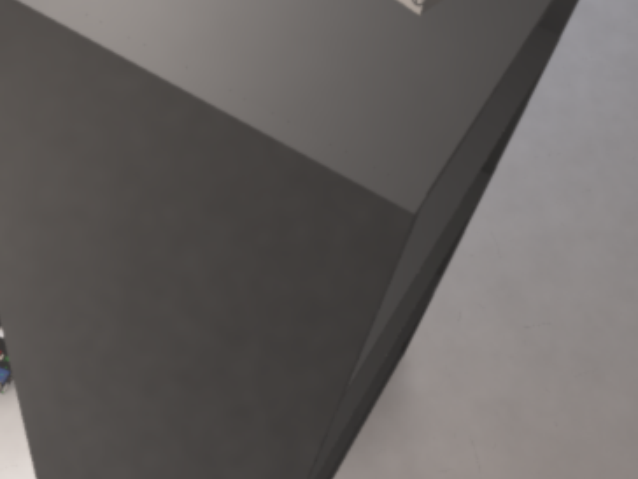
Operator: Camera-to-spot at pixel (72,4) range, in cm? Use a full sentence.
Robot: The depth of the spot at pixel (72,4) is 35.1 cm.
Operator: What distance is the spot at pixel (304,464) from the camera at, in cm? Use a full sentence.
Robot: The camera sees the spot at pixel (304,464) at a depth of 51.0 cm.
Operator: The spot at pixel (449,23) — depth, in cm? Use a full sentence.
Robot: The spot at pixel (449,23) is at a depth of 38.3 cm.
Operator: Please tell me the depth of the spot at pixel (0,339) as seen from the camera. Report lengths in cm. Use a full sentence.
Robot: The spot at pixel (0,339) is at a depth of 99.1 cm.
